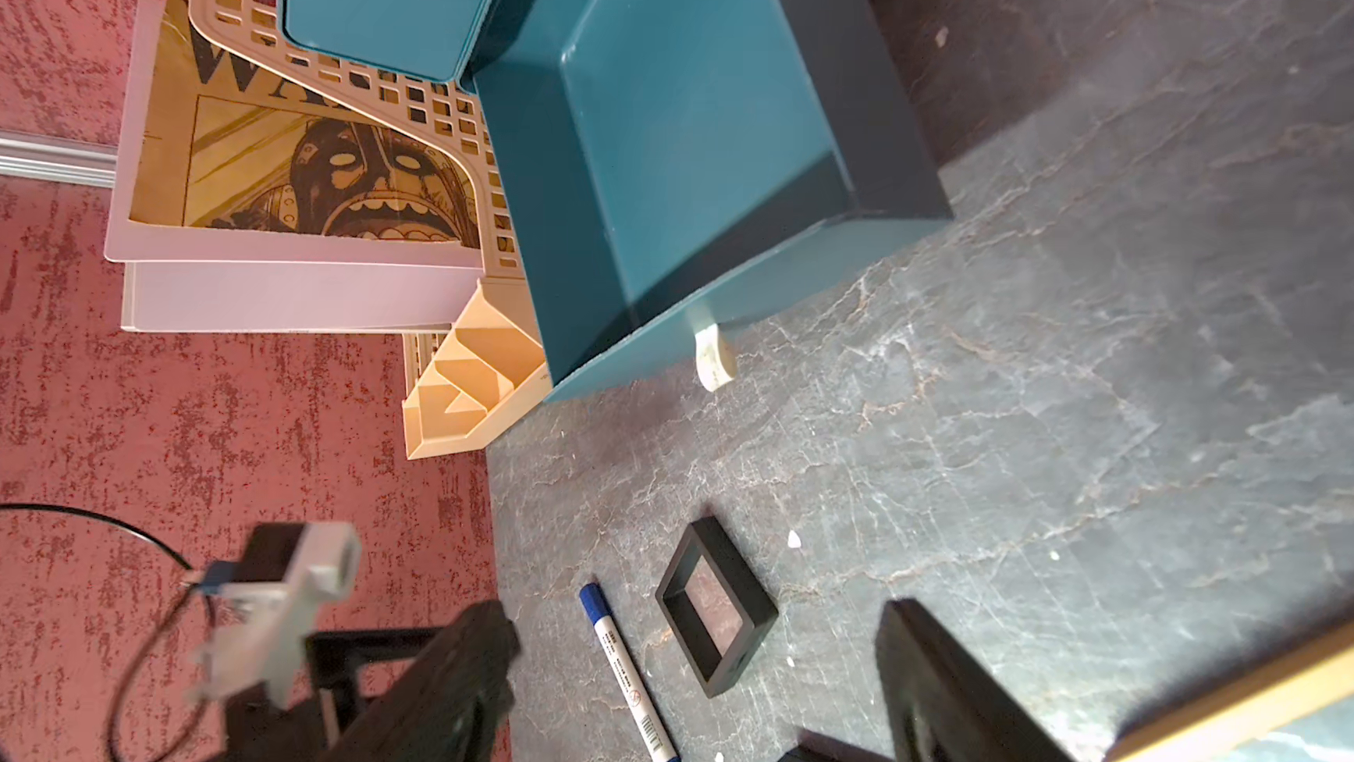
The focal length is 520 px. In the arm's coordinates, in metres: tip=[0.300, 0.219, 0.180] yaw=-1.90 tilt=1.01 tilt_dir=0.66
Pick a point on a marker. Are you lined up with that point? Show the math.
Marker: at (659, 745)
Where the gripper would land if it went straight down: (1049, 488)
Offset right in the picture: about -0.232 m
Offset up in the picture: about -0.214 m
Picture right, in the arm's axes = (cos(yaw), sin(yaw)) = (cos(-1.90), sin(-1.90)) = (-0.323, -0.946)
Picture up, in the arm's axes = (-sin(yaw), cos(yaw)) = (0.946, -0.323)
Move = offset right * picture right + offset up * picture up = -0.232 * (-0.323, -0.946) + (-0.214) * (0.946, -0.323) = (-0.128, 0.289) m
Goal = tip + move = (0.300, 0.219) + (-0.128, 0.289) = (0.172, 0.508) m
Length of the move = sqrt((-0.128)^2 + 0.289^2) = 0.316 m
Lined up (within 0.02 m)? 0.316 >= 0.02, so no
